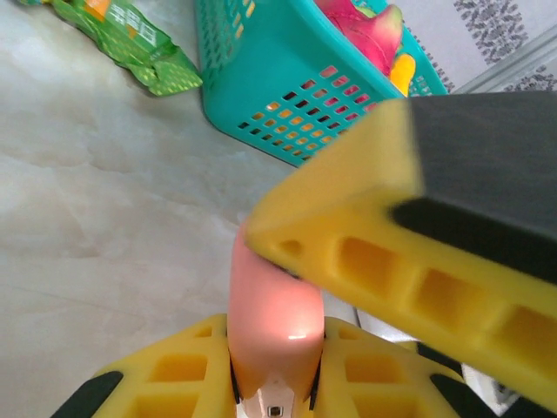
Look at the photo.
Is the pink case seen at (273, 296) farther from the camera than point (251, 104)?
no
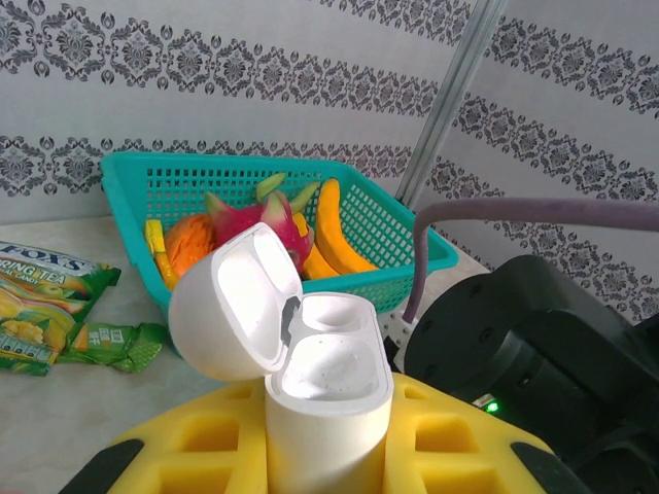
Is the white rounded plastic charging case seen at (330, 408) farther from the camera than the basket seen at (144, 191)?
no
